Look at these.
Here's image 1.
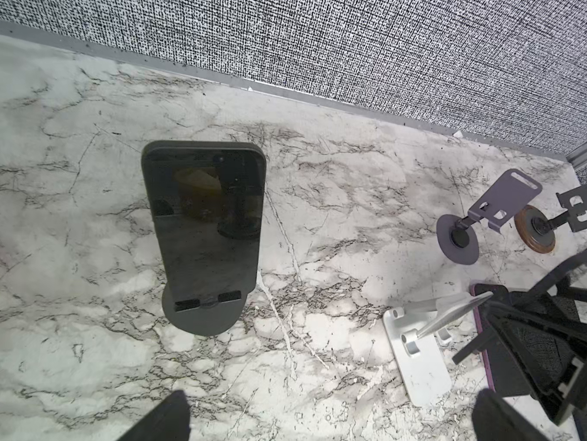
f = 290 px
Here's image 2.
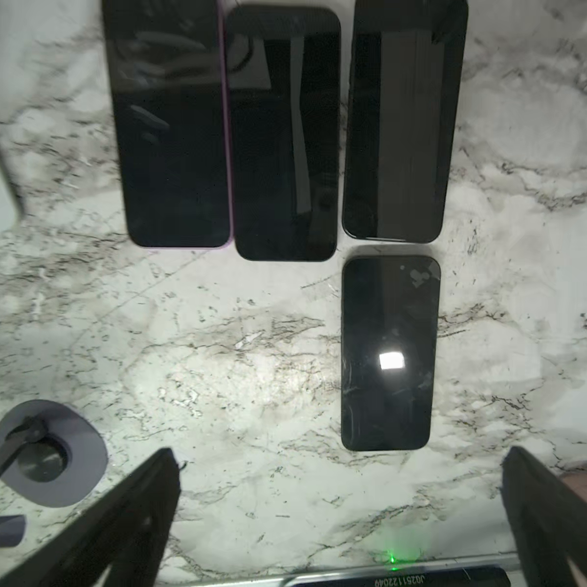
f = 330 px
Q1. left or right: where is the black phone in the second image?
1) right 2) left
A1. 1)

